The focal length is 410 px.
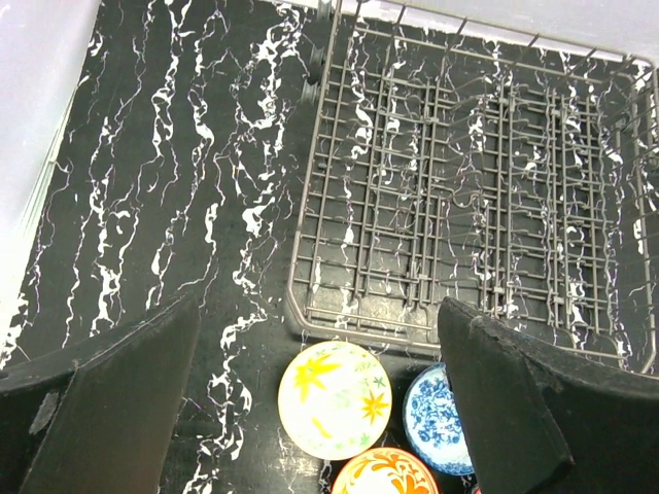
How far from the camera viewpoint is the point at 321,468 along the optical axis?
1.510 feet

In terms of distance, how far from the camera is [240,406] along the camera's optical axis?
1.531 feet

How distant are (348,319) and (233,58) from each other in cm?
40.1

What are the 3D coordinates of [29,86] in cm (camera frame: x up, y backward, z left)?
(19.8, -48.3, 35.5)

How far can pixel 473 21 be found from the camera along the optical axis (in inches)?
22.64

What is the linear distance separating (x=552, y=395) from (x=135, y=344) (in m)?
0.092

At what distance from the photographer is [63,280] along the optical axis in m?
0.476

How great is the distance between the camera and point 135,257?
0.493 meters

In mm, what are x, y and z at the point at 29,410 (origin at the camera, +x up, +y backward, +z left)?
(-26, -64, 47)

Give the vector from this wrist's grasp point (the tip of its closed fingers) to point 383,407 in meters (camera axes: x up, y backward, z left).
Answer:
(-0.152, -0.288, -0.069)

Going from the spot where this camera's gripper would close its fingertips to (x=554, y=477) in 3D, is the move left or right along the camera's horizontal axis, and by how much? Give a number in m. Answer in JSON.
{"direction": "right", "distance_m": 0.045}

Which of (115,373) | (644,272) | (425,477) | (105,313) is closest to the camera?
(115,373)

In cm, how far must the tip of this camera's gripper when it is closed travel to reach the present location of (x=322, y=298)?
36.0

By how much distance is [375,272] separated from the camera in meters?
0.523

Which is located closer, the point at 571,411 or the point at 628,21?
the point at 571,411

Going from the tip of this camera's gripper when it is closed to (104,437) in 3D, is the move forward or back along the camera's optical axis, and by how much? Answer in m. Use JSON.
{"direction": "back", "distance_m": 0.064}

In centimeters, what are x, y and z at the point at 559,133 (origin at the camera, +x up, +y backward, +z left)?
(17.7, -60.5, -36.0)

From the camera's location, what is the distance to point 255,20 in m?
0.594

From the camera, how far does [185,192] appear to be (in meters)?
0.519

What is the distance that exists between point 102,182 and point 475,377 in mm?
527

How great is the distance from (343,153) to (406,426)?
0.352 meters

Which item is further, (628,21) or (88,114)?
(628,21)

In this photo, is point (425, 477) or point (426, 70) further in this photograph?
point (426, 70)

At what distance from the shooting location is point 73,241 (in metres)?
0.489

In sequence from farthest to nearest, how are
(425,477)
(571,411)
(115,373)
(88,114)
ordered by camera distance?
(88,114), (425,477), (115,373), (571,411)

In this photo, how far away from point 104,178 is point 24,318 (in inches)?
7.49

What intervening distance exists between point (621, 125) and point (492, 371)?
71.1 cm
